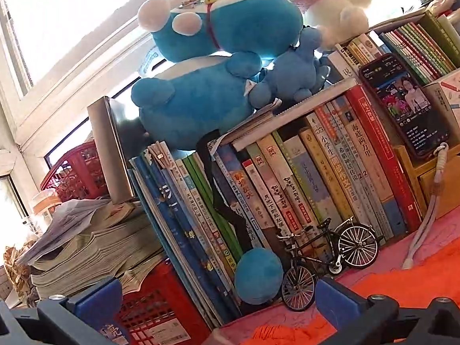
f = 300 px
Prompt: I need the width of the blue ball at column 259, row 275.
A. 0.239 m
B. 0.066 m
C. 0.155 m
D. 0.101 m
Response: B.

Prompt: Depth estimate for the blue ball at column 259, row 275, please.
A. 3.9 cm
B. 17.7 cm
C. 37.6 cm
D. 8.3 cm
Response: C.

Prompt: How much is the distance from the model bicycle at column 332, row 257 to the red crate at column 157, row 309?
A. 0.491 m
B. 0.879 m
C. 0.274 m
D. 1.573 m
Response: C.

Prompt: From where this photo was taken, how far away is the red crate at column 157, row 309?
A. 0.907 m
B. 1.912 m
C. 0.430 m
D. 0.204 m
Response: C.

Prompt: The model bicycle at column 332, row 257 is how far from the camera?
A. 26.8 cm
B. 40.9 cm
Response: B.

